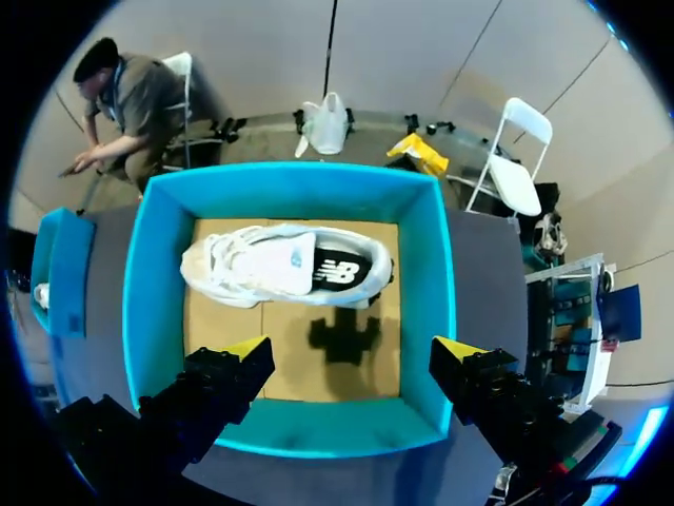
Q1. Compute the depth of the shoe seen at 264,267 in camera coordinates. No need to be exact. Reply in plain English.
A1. Measured from the camera, the shoe seen at 264,267 is 22 centimetres away.

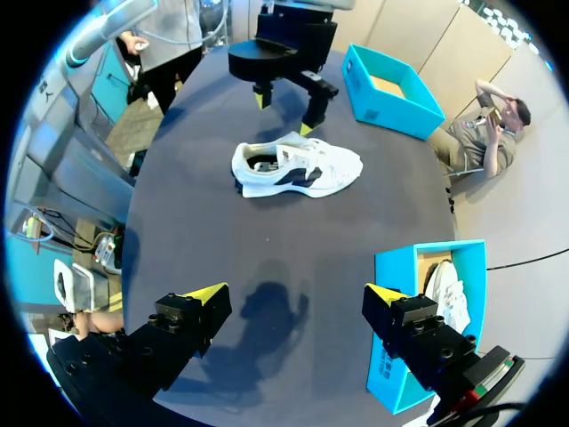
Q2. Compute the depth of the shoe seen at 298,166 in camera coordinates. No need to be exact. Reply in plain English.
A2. Measured from the camera, the shoe seen at 298,166 is 34 centimetres away.

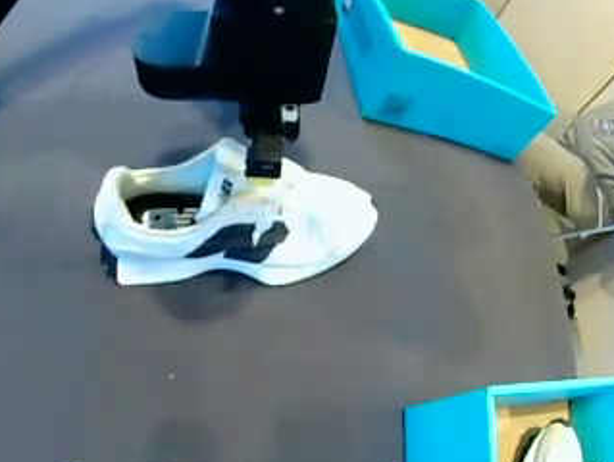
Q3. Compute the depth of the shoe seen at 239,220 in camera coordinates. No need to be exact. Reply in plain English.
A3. Measured from the camera, the shoe seen at 239,220 is 35 centimetres away.

